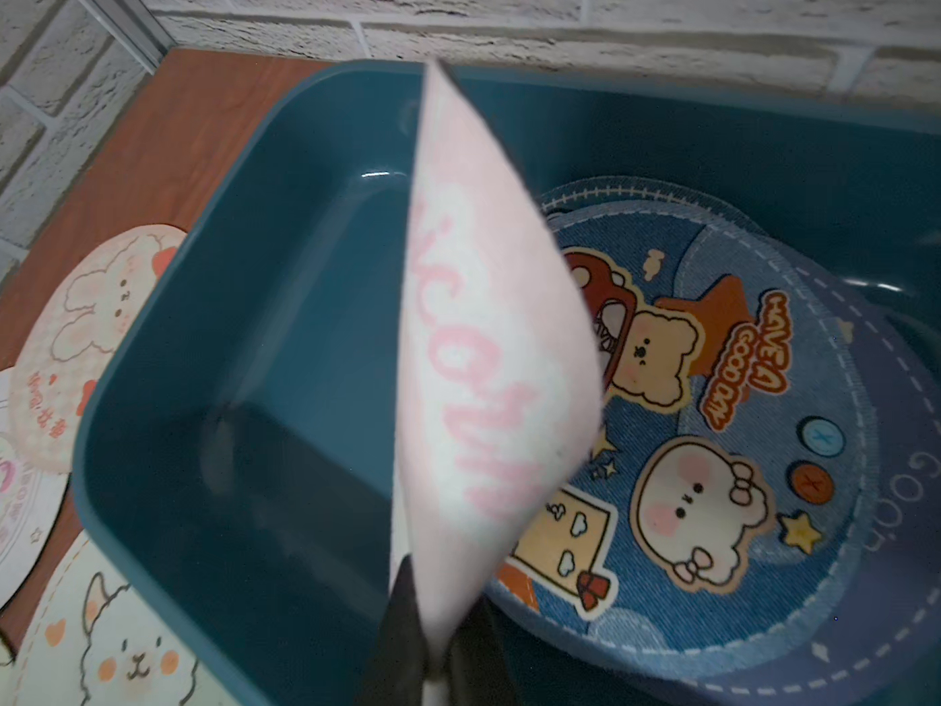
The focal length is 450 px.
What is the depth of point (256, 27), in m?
0.411
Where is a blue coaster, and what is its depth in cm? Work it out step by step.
Position in the image: (687, 561)
Edge pixels: (660, 677), (735, 225)
Apparent span = sqrt((735 - 660)^2 + (677 - 225)^2) = 458 px
Real span: about 17.2 cm
Depth = focal length * real span / apparent span = 450 * 17.2 / 458 = 16.9 cm
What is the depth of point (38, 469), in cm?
30.7
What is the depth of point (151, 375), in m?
0.240
